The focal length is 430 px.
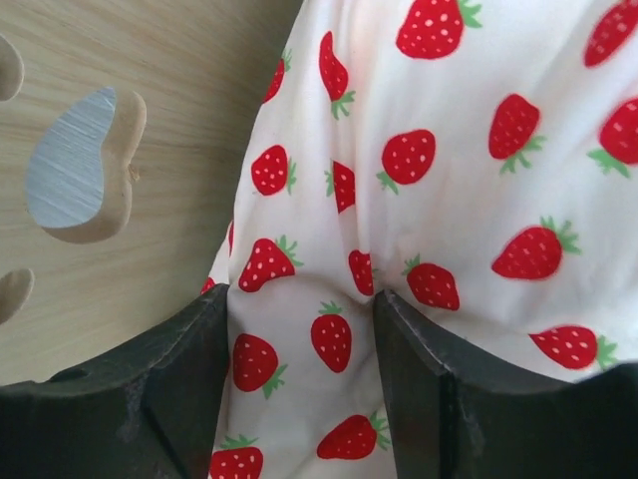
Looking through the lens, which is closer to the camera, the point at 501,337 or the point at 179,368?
the point at 179,368

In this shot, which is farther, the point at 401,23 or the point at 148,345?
the point at 401,23

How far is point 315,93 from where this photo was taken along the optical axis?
121 mm

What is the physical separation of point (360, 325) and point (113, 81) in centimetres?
9.5

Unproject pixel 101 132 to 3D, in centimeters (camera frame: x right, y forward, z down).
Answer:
(-6.0, 11.7, -2.9)

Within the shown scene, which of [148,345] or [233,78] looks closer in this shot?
[148,345]

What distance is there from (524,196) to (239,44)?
0.109 metres

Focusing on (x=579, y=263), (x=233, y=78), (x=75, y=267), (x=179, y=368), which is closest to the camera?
(x=179, y=368)

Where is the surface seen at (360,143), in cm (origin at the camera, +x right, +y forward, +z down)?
(1.2, 12.1, -2.7)

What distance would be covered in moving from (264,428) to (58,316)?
74 millimetres

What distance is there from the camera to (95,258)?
0.454 feet

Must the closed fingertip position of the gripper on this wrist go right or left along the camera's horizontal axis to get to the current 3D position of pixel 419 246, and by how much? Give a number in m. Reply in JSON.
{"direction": "right", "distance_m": 0.034}

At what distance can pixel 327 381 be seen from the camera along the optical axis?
0.123 metres

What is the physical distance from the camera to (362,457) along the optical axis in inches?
4.92

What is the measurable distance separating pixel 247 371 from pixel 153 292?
7.9 cm

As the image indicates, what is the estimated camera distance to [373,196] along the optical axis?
12.4 cm

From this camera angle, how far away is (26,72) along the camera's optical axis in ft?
0.296

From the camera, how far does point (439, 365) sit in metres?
0.080

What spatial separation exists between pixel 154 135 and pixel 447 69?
8.9 centimetres

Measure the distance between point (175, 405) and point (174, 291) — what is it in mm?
118

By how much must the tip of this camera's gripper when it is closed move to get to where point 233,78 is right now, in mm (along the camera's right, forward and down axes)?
(-26, 12, -80)

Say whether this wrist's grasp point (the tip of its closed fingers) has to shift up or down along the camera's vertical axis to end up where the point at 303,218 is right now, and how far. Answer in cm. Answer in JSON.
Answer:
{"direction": "up", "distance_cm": 2.6}

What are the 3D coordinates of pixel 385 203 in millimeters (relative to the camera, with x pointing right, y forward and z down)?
(19, 124, -10)

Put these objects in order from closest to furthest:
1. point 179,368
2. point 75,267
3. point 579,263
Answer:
point 179,368 < point 579,263 < point 75,267

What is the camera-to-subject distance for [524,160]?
0.110m

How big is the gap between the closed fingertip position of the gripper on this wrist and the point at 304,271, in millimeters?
29

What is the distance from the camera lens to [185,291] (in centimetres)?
20.7
